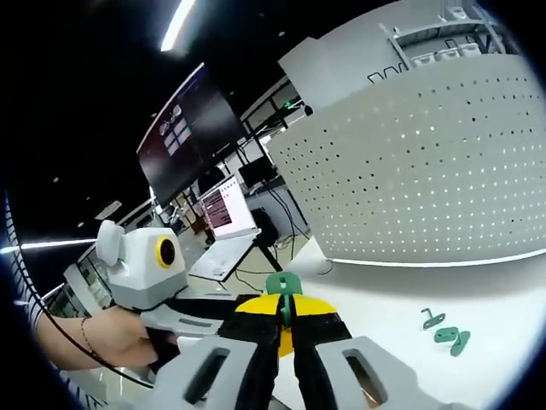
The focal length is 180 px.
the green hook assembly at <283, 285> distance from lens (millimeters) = 121
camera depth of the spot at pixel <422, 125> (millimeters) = 184
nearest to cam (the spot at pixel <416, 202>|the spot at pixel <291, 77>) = spot at pixel <416, 202>
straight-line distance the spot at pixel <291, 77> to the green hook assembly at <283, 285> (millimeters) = 3105
